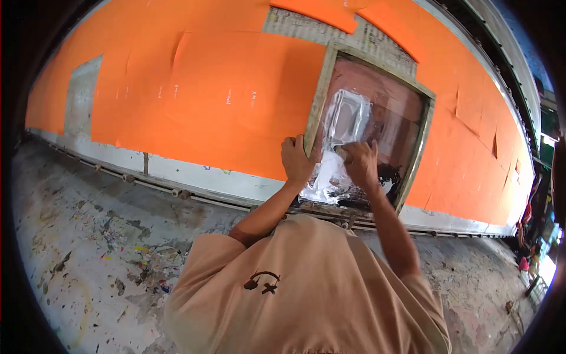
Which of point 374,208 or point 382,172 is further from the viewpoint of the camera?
point 382,172

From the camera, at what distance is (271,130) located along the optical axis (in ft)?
1.876

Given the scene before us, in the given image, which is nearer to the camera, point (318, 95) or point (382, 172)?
point (318, 95)

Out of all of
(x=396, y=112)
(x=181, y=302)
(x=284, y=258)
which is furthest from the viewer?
(x=396, y=112)

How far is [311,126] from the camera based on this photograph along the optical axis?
50.8 centimetres

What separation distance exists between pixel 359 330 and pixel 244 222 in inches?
13.10

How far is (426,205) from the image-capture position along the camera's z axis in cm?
67.8

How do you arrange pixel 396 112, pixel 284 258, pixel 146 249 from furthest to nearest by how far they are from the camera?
pixel 146 249 > pixel 396 112 > pixel 284 258

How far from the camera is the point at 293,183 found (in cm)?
50.9

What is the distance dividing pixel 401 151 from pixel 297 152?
1.343 feet

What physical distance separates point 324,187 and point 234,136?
1.146 ft

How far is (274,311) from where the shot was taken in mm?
168

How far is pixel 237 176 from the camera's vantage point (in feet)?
1.954

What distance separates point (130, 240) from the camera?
2.292 feet

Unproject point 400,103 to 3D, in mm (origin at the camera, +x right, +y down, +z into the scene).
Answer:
(400, -283, 518)

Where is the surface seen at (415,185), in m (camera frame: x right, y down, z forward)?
(0.542, 0.016, 0.642)

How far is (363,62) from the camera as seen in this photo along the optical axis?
0.460 m

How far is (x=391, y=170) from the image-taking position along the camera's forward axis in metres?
0.612

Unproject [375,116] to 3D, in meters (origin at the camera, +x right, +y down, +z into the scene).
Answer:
(0.300, -0.228, 0.548)

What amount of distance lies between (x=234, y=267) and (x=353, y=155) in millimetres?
397

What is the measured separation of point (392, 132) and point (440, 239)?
193.0cm

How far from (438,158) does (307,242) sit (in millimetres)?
713
